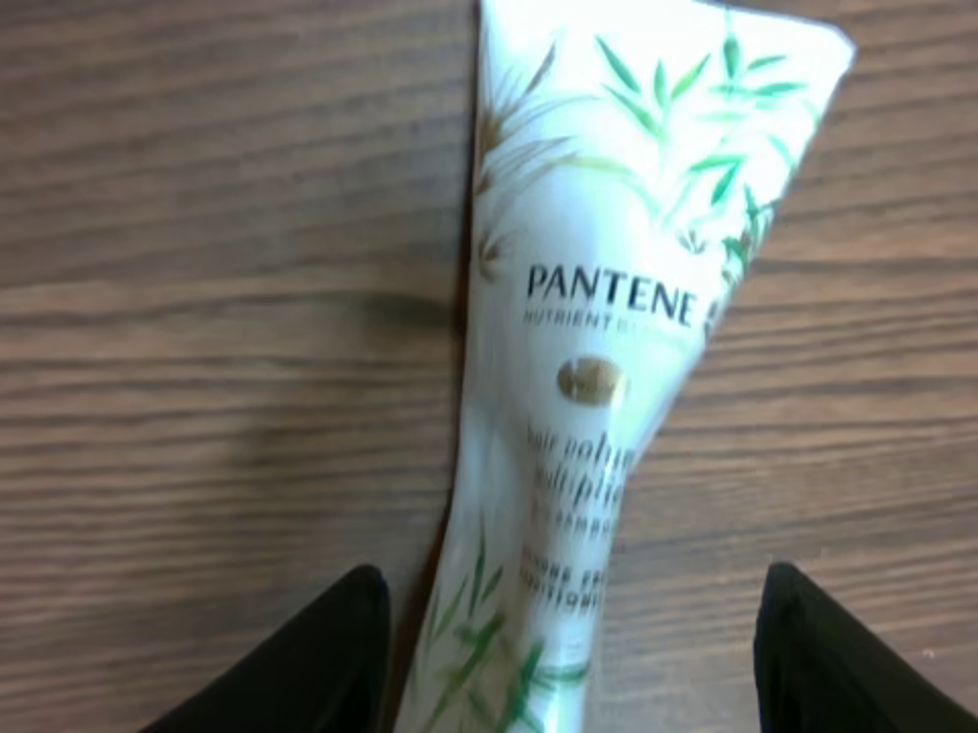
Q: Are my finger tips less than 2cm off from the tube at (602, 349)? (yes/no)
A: no
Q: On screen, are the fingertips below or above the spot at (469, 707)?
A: above
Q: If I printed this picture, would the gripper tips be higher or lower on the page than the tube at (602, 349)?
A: lower
